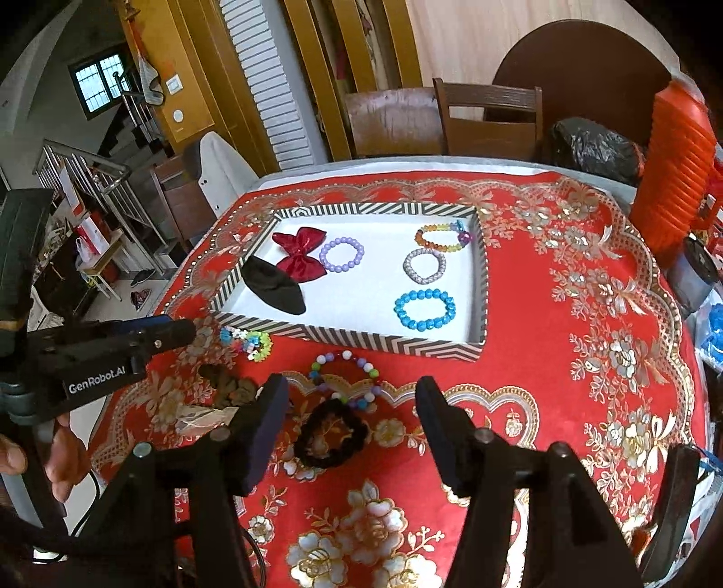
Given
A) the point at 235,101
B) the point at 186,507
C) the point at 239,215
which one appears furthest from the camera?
the point at 235,101

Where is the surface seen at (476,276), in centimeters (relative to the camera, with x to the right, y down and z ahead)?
(15.4, -3.9, 30.8)

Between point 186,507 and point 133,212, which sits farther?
point 133,212

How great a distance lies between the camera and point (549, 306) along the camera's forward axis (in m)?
0.265

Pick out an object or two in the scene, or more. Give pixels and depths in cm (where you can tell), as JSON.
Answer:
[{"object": "black scrunchie", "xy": [332, 437], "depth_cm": 23.8}, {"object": "mixed-bead bracelet", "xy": [346, 378]}]

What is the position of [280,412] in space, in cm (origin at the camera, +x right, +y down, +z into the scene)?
(-2.8, 4.2, 10.4)

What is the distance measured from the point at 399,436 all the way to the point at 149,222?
252.0cm

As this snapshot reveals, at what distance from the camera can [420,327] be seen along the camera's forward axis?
0.921 ft

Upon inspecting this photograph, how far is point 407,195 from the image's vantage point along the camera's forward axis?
1.535 feet

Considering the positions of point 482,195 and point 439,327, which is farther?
point 482,195

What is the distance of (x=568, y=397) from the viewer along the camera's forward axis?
19.8cm

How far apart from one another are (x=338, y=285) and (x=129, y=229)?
93.73 inches

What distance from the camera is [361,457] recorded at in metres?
0.220

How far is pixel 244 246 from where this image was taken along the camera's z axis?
47.9 cm

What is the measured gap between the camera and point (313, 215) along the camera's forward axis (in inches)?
17.58

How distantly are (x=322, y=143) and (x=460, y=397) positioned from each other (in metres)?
1.317

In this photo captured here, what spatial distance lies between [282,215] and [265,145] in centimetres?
89.9

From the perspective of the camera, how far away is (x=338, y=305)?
33.3 centimetres
